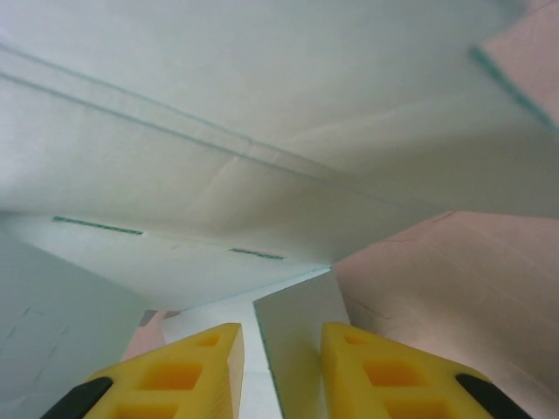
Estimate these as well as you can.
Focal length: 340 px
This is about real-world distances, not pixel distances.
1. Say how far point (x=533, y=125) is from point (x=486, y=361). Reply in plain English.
The distance from point (x=533, y=125) to point (x=486, y=361) is 61 millimeters.
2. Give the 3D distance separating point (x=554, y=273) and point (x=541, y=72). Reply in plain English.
Measured point to point, point (x=554, y=273) and point (x=541, y=72) are 47 millimeters apart.
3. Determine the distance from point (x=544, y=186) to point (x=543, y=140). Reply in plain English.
The estimated distance from point (x=543, y=140) to point (x=544, y=186) is 11 millimeters.
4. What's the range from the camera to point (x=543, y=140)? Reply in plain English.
Looking through the camera, point (x=543, y=140) is about 77 millimeters away.
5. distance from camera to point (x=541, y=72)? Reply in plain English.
The distance from the camera to point (x=541, y=72) is 79 millimeters.
